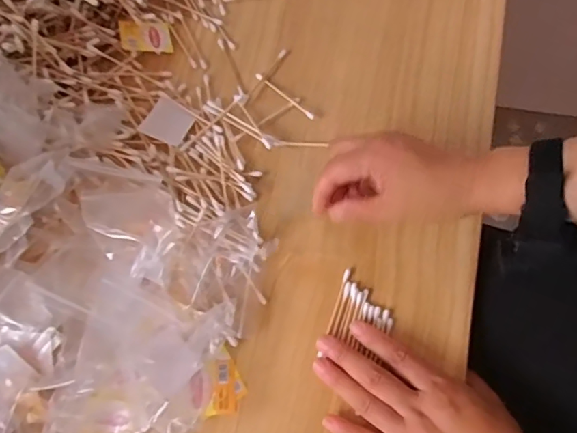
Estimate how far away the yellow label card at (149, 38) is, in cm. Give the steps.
Edge pixels: (118, 37), (172, 38)
Physical size ≈ 5.0 cm
Size in the image = √((172 − 118)² + (38 − 37)²) = 54 px
Focal length ≈ 520 px
Depth = focal length × physical size ÷ size in the image = 520 × 5.0 ÷ 54 = 48.1 cm
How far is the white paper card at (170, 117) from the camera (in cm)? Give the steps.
Edge pixels: (178, 101), (155, 140)
Physical size ≈ 3.9 cm
Size in the image = √((178 − 155)² + (140 − 101)²) = 45 px
Depth = focal length × physical size ÷ size in the image = 520 × 3.9 ÷ 45 = 45.1 cm
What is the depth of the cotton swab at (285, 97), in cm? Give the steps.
Edge pixels: (259, 77), (316, 119)
Physical size ≈ 6.3 cm
Size in the image = √((316 − 259)² + (119 − 77)²) = 71 px
Depth = focal length × physical size ÷ size in the image = 520 × 6.3 ÷ 71 = 46.1 cm
